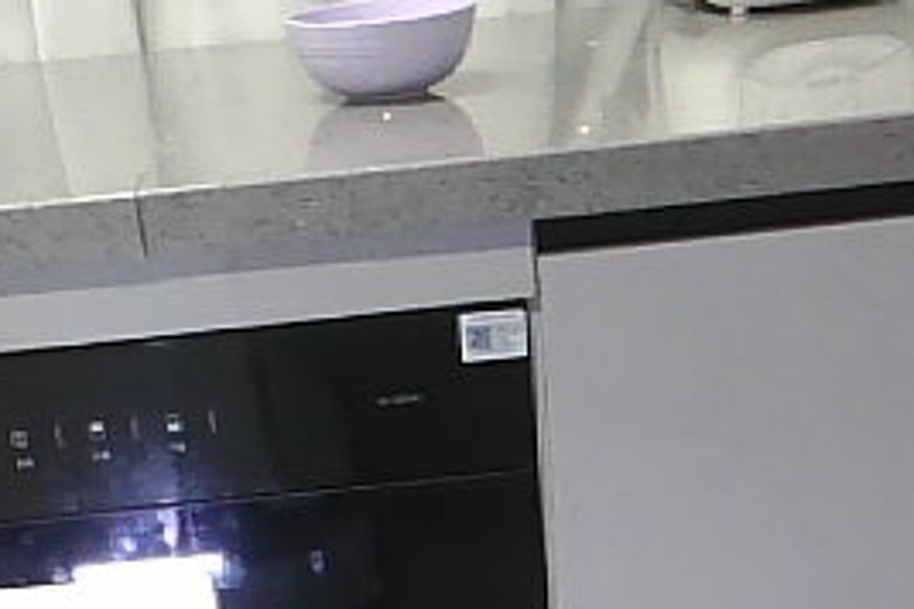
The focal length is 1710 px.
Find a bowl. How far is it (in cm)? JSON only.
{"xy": [371, 46], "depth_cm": 112.7}
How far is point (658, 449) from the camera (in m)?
1.08
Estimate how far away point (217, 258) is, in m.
1.02
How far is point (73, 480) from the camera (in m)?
1.05
